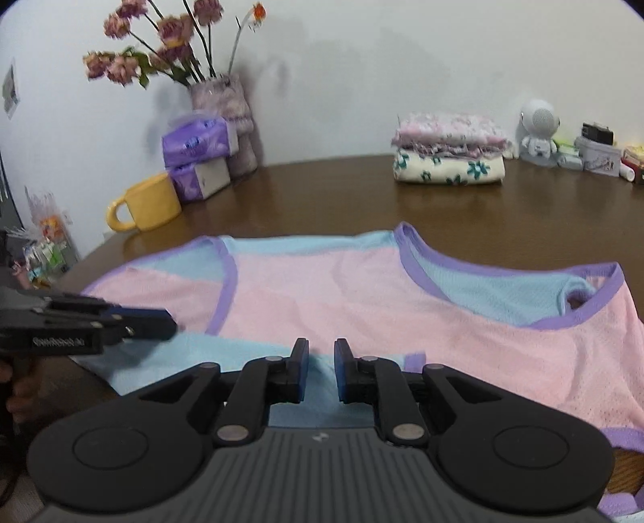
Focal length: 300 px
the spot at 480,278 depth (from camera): 205 millimeters
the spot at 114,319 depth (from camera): 166 millimeters
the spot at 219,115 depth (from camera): 494 millimeters
